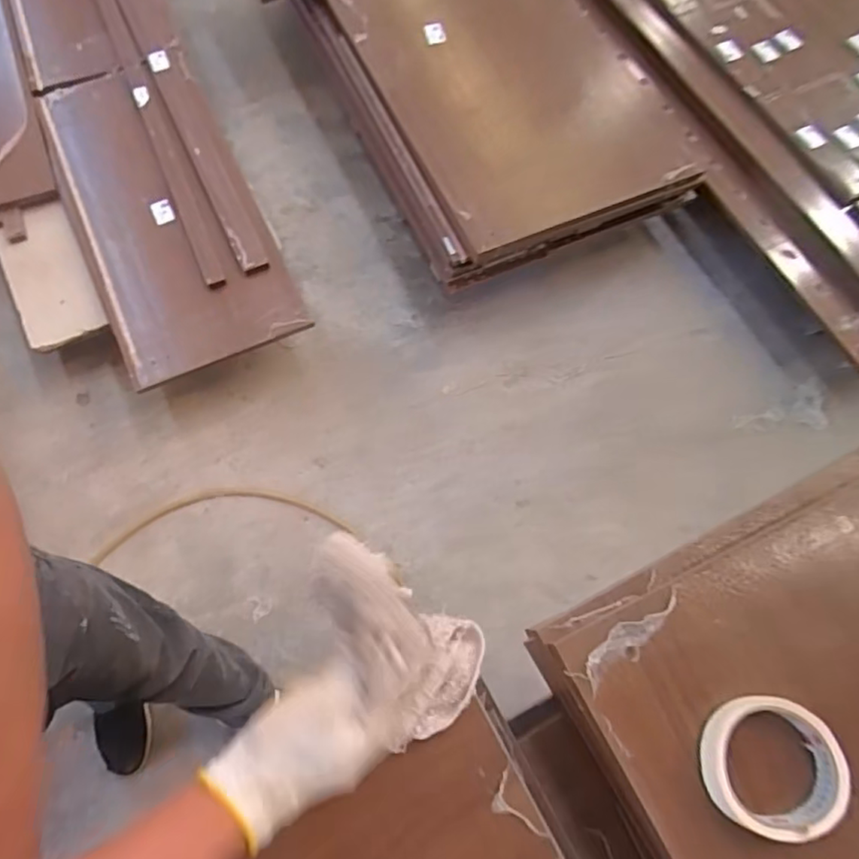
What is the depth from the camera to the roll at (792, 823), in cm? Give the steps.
Opposite edges: (699, 771), (851, 772)
Real span across the line of sight ~ 10.9 cm
Span in pixels = sqrt((851 - 699)**2 + (772 - 771)**2) = 152 px
Focal length ~ 590 px
Distance = focal length * real span / span in pixels = 590 * 10.9 / 152 = 42.3 cm
